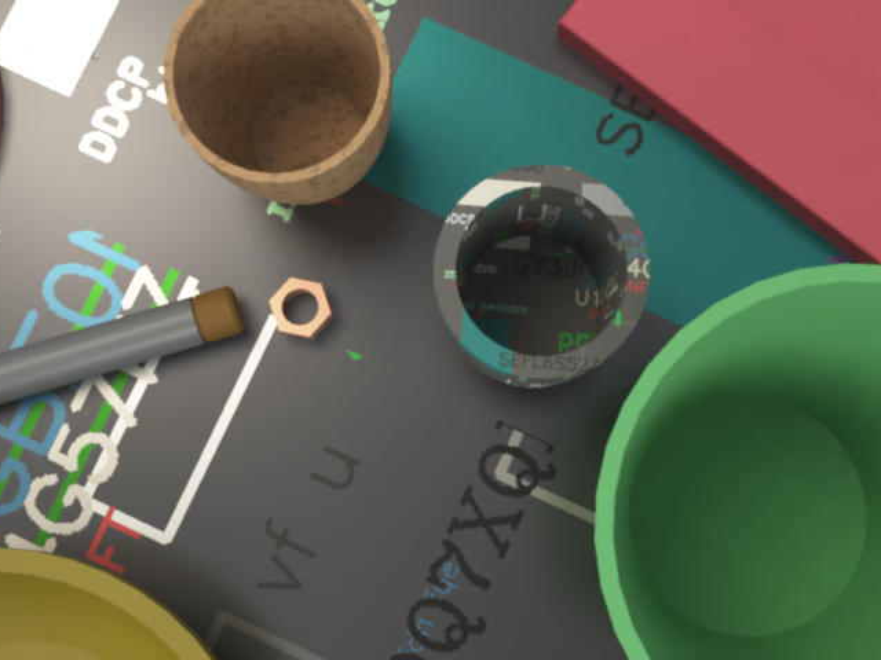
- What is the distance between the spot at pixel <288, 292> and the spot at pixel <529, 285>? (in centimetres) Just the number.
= 5.7
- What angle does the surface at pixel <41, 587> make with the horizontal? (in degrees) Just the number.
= 57
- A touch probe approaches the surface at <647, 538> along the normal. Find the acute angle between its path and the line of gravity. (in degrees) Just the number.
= 0
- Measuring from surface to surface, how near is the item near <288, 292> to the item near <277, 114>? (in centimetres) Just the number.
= 1.8
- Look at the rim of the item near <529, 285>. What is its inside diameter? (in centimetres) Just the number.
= 3.5
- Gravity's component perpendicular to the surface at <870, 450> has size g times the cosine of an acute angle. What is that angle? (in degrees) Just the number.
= 82
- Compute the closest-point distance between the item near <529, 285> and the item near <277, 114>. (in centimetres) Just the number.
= 2.3
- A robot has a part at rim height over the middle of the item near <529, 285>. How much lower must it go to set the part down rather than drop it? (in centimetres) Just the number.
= 4.6
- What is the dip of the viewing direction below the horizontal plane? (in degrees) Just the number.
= 83
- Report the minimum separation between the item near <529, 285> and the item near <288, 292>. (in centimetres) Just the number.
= 2.7
